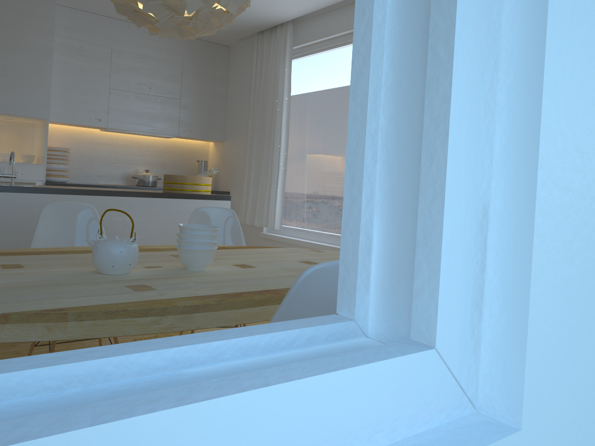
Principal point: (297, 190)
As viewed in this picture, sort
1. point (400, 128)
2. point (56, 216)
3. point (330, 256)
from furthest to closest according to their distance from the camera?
1. point (56, 216)
2. point (330, 256)
3. point (400, 128)

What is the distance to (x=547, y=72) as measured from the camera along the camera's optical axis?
0.18 metres

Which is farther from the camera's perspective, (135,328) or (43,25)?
(43,25)

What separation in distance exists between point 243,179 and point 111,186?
1.42 meters

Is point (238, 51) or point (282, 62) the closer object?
point (282, 62)

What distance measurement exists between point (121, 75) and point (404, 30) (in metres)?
5.71

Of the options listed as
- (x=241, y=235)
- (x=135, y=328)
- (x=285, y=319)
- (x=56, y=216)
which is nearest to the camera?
(x=285, y=319)

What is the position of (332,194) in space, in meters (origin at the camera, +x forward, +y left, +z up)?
(4.79, -0.32, -0.03)

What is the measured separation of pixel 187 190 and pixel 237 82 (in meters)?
2.50

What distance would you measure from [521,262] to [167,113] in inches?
232

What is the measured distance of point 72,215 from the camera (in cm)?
267

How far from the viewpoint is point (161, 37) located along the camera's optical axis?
193 cm

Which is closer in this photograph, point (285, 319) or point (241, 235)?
point (285, 319)

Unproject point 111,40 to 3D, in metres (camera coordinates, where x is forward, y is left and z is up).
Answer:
(5.39, 1.95, 1.57)

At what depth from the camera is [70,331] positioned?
1.20 meters

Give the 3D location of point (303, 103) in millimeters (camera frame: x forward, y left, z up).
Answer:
(5192, -62, 878)

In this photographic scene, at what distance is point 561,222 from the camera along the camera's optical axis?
195 millimetres

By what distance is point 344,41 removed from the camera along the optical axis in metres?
4.69

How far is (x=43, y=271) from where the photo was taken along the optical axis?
1.66 meters

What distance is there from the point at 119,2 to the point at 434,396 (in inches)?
75.5

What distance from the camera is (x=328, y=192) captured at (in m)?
4.83

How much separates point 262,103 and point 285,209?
3.80 feet

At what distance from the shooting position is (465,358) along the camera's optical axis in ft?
0.63
